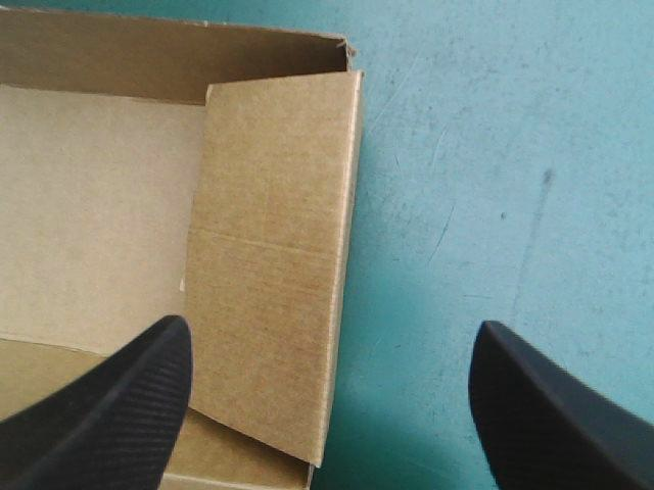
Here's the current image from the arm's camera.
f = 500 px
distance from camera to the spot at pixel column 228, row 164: 252 mm.
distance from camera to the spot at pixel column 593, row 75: 331 mm.
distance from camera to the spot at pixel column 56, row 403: 81 mm.
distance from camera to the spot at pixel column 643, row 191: 319 mm.
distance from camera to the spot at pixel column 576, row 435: 75 mm.
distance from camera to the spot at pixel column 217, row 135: 259 mm.
